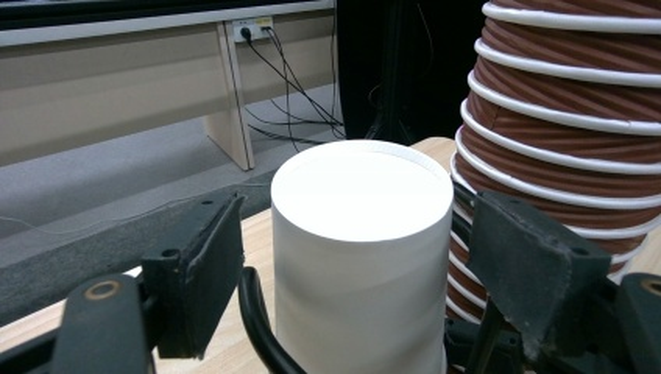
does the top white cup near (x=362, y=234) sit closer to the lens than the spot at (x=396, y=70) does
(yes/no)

yes

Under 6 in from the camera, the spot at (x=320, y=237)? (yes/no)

yes

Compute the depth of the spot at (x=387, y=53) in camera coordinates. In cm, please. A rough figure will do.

It's 129 cm away.

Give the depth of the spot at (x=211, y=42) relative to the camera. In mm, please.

Somewhere near 1268 mm.

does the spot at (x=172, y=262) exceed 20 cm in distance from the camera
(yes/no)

no

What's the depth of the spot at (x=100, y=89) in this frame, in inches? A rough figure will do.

Roughly 44 in.

